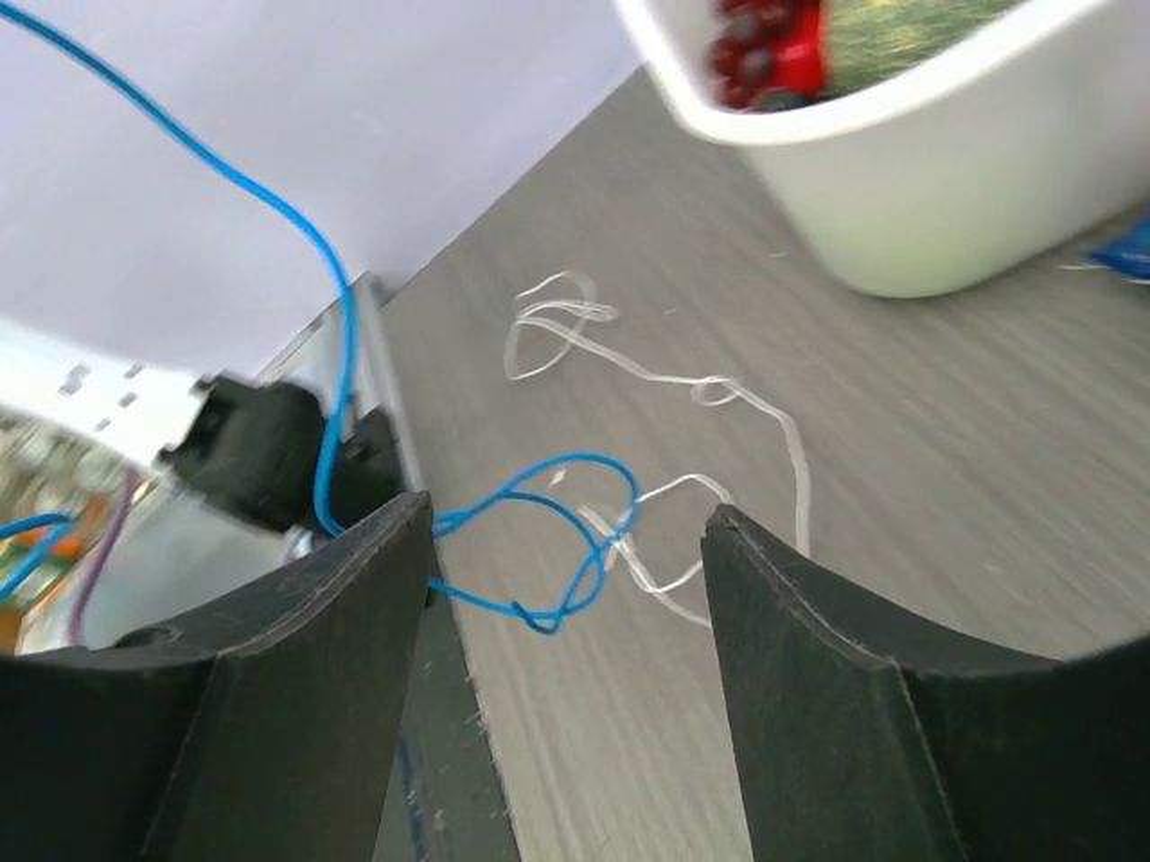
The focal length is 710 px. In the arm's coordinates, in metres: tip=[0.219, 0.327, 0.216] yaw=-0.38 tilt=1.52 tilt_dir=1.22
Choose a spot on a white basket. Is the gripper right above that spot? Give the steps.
White basket: pixel (928, 180)
Going straight down, the gripper lands at: (842, 718)
Error right in the image ≈ 0.098 m
Error up in the image ≈ 0.159 m
Image right, in the arm's axes = (cos(yaw), sin(yaw)) = (cos(-0.38), sin(-0.38)) = (0.929, -0.371)
Image up, in the arm's axes = (-sin(yaw), cos(yaw)) = (0.371, 0.929)
Move = error right × image right + error up × image up = 0.098 × (0.929, -0.371) + 0.159 × (0.371, 0.929) = (0.150, 0.111) m
Target = tip + move = (0.219, 0.327) + (0.150, 0.111) = (0.369, 0.438) m
Length of the move = √(0.150² + 0.111²) = 0.187 m
Lined up (within 0.02 m)? 0.187 ≥ 0.02, so no
